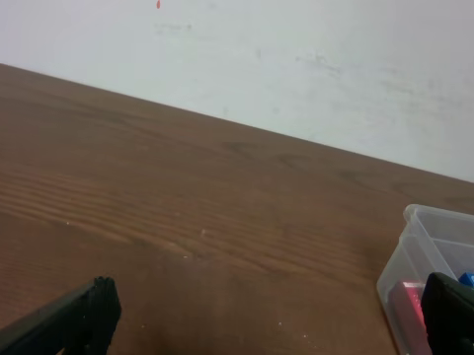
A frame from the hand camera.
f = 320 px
In the photo, the container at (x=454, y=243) is found to the right of the gripper.
